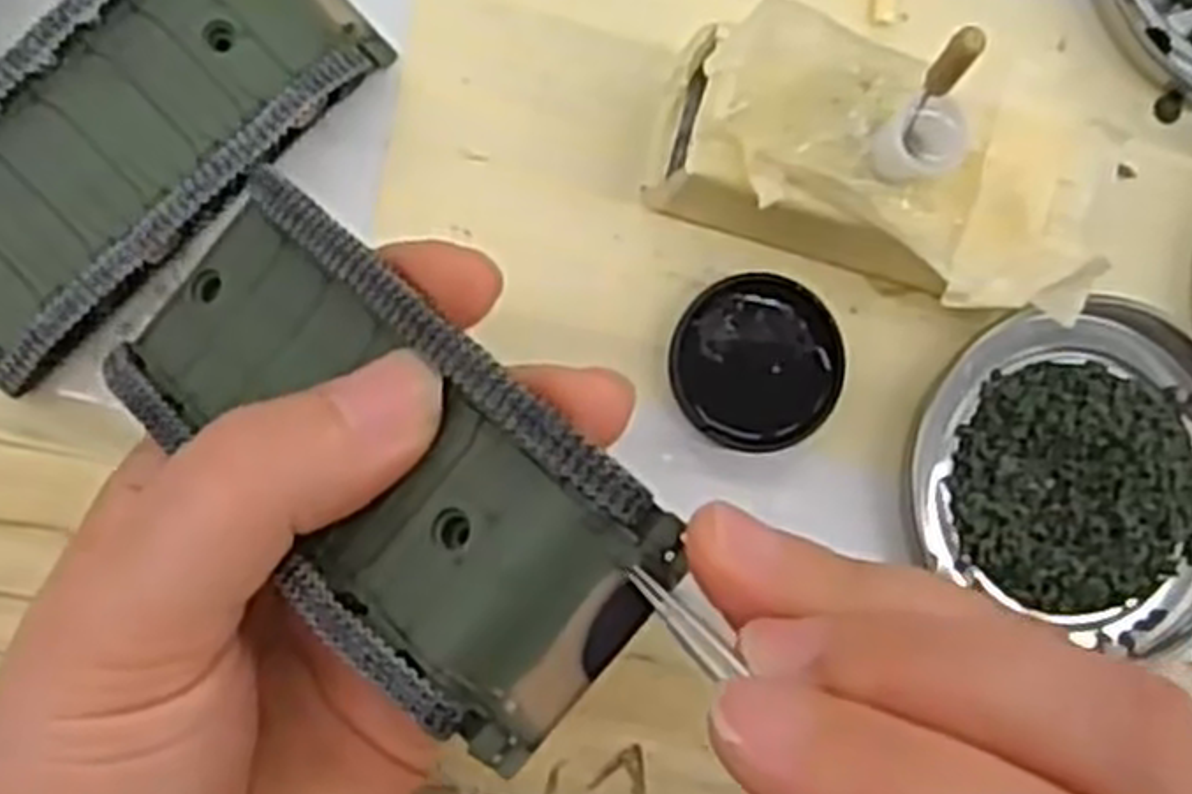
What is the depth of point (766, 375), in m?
0.27
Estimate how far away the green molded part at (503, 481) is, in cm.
19.3
